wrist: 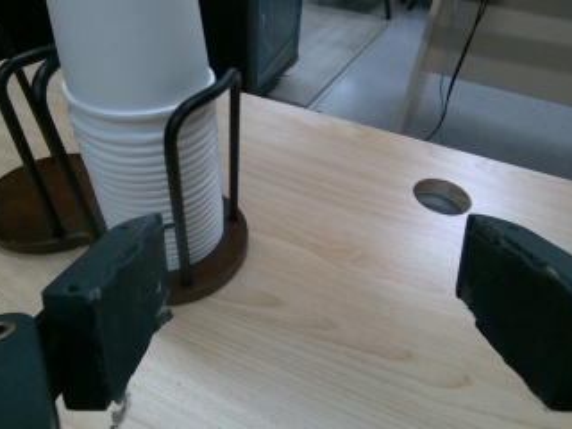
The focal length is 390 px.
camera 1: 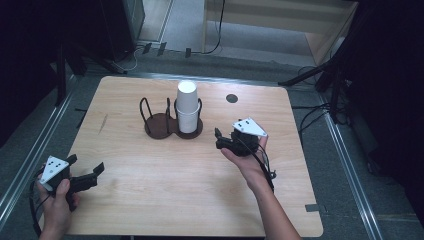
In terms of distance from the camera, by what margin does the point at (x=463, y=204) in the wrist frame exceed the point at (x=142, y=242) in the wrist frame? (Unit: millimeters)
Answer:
250 mm
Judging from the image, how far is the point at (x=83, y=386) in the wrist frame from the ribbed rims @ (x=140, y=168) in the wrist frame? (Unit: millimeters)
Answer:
138 mm
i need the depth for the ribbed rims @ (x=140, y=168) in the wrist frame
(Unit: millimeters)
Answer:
190 mm
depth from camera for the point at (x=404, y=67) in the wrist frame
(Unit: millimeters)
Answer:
2255 mm
